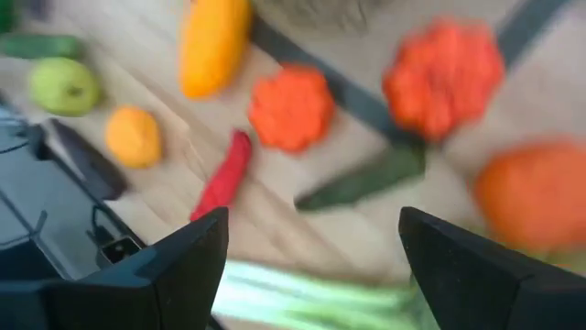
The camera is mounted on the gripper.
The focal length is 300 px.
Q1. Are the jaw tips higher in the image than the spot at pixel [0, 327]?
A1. Yes.

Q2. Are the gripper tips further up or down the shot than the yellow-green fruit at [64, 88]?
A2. The gripper tips are further down in the shot.

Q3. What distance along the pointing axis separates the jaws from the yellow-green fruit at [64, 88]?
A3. The fingertips would come level with the yellow-green fruit at [64, 88] after a forward move of 27.2 centimetres.

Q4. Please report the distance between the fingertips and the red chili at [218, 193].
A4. The red chili at [218, 193] is located 23.0 centimetres from the end effector's fingertips.

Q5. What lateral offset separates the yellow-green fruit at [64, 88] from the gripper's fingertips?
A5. The side offset from the fingertips to the yellow-green fruit at [64, 88] works out to 28.4 centimetres to the left.

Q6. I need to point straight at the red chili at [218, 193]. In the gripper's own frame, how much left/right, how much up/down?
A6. The in-plane displacement from the gripper axis to the red chili at [218, 193] amounts to 8.8 centimetres to the left and 8.3 centimetres down.

